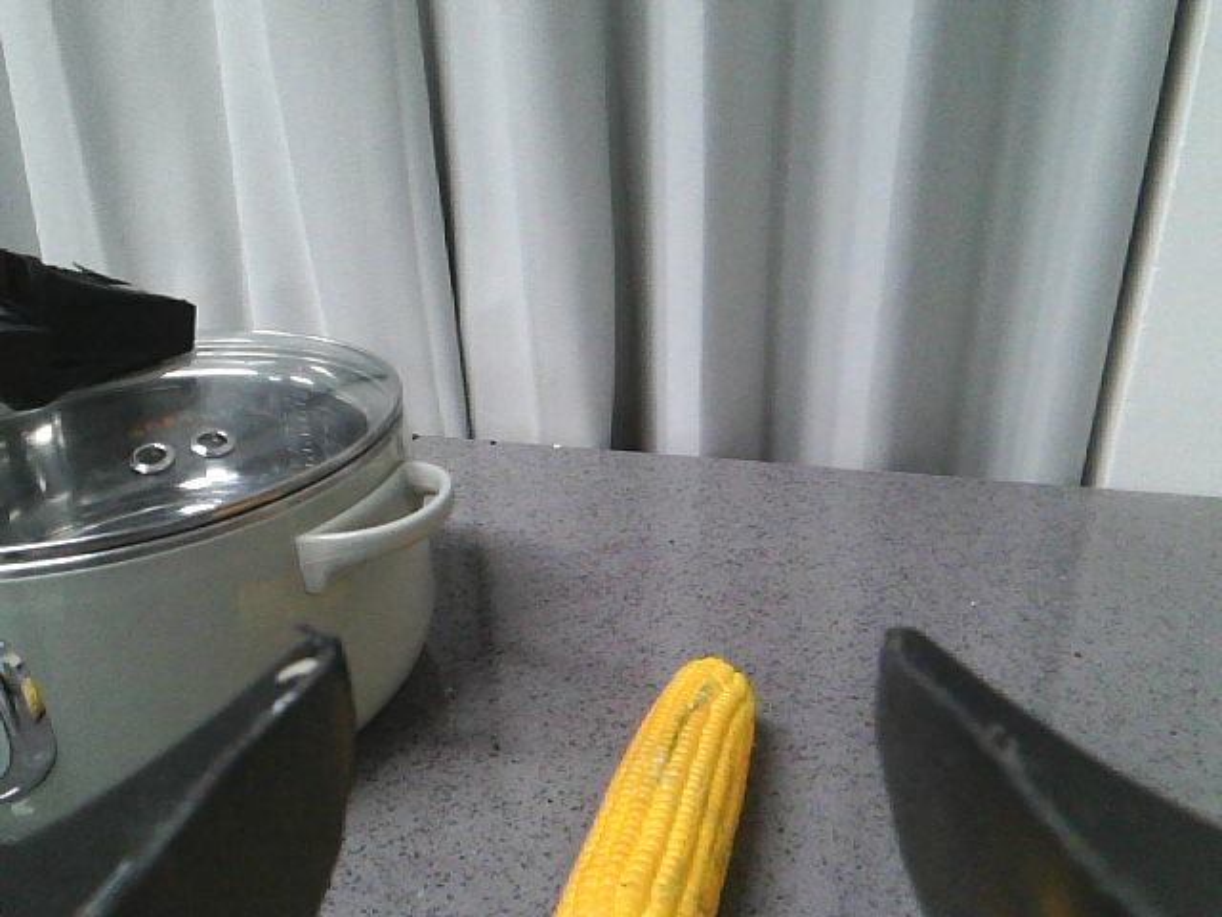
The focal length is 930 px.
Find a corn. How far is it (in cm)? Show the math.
Pixel: (655, 854)
Opposite edges: (615, 777), (734, 829)
Apparent size = √((734 − 615)² + (829 − 777)²) = 130 px
True size ≈ 4.6 cm
Distance from the camera = focal length × true size / apparent size = 930 × 4.6 / 130 = 32.9 cm
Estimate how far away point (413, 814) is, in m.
0.384
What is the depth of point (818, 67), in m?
0.625
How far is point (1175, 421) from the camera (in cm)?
62.6
